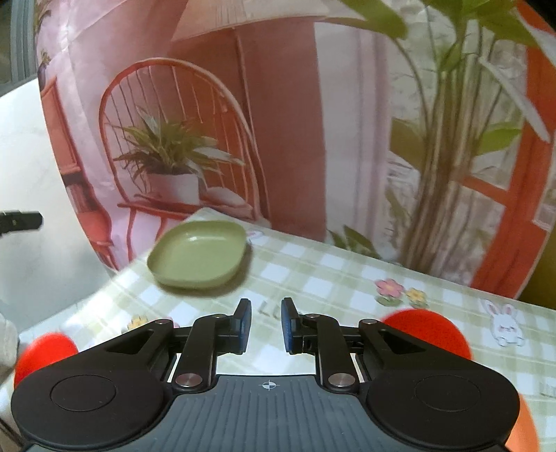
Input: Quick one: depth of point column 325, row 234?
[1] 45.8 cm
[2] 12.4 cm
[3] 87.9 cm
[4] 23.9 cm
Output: 1
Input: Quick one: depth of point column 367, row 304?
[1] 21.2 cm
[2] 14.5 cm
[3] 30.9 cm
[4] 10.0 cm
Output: 3
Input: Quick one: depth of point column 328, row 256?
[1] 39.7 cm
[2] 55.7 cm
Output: 1
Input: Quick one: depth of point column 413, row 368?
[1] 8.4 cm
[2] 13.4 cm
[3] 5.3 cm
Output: 3
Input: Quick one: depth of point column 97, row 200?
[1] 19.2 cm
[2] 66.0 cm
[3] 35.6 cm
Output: 2
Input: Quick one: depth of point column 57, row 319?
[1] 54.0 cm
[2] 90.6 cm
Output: 2
